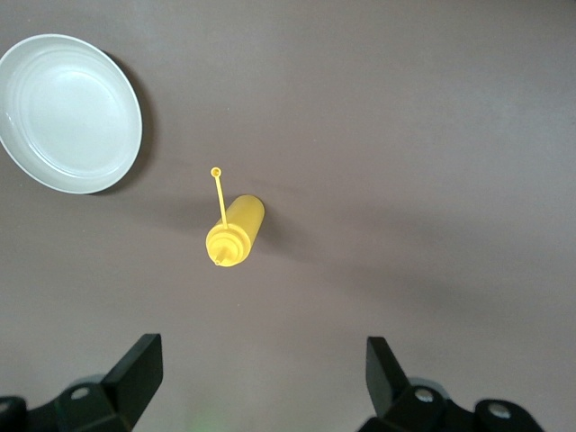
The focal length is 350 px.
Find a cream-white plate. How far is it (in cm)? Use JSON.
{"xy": [70, 117], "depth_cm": 46.6}
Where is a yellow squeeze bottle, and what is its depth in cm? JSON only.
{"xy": [230, 238], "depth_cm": 35.3}
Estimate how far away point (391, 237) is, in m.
0.501
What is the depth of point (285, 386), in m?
0.586
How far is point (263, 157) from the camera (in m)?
0.478
